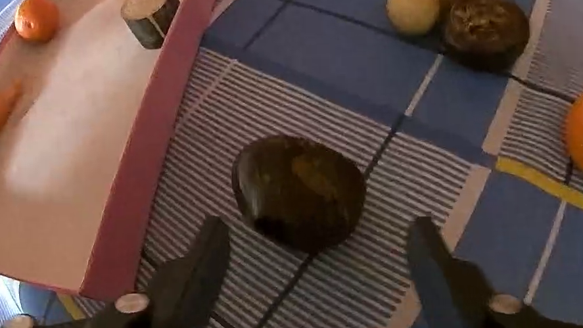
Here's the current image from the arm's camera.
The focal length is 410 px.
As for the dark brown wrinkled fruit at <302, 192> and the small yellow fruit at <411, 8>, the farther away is the small yellow fruit.
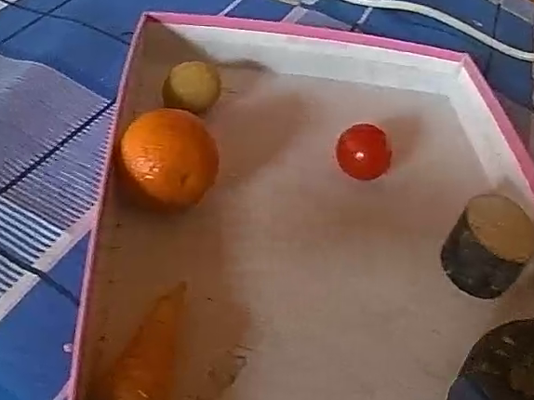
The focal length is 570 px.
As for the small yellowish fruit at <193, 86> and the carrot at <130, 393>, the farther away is the small yellowish fruit.
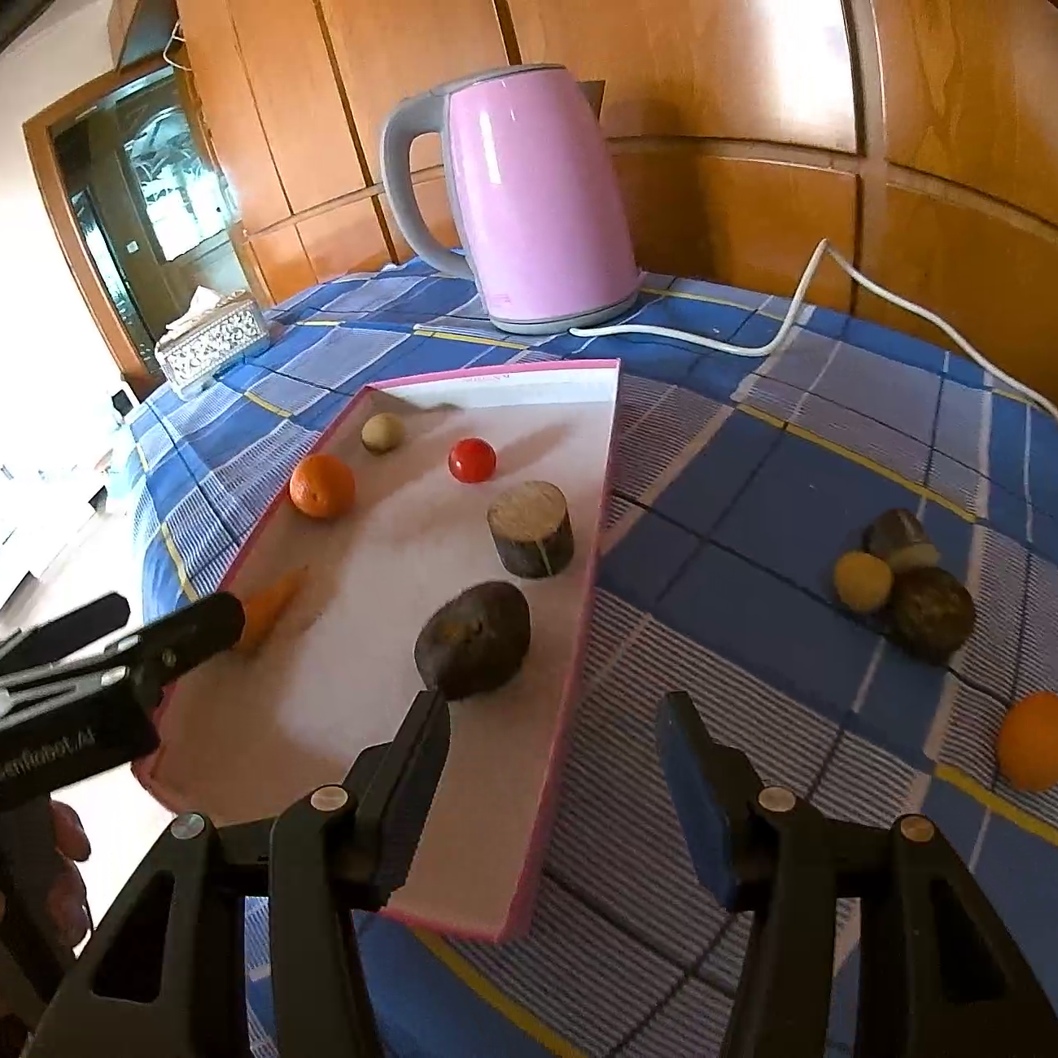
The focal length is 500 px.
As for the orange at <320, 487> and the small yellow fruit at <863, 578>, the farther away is the orange.
